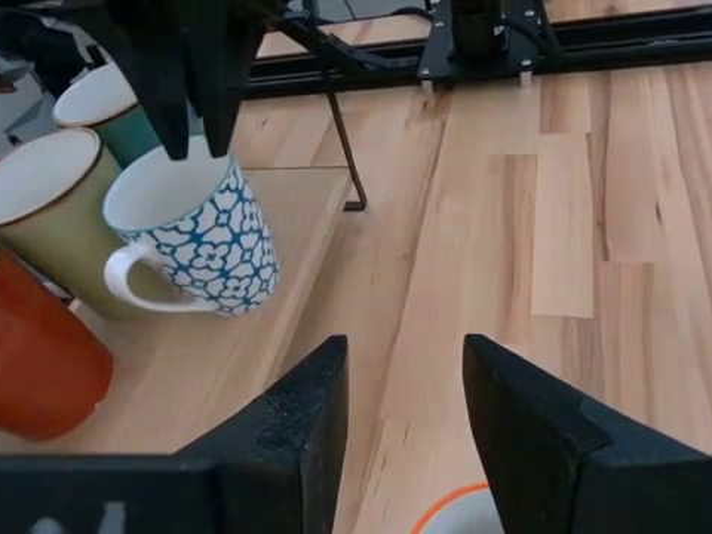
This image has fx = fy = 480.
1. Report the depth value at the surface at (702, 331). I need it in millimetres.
Approximately 302 mm.
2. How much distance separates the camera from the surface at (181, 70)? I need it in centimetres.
Roughly 25 cm from the viewpoint.
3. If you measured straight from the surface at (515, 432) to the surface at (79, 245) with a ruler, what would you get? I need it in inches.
I'd say 12 in.
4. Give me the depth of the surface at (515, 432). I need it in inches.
It's roughly 3 in from the lens.
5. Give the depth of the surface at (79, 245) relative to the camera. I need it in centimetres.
Roughly 31 cm from the viewpoint.
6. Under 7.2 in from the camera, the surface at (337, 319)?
no
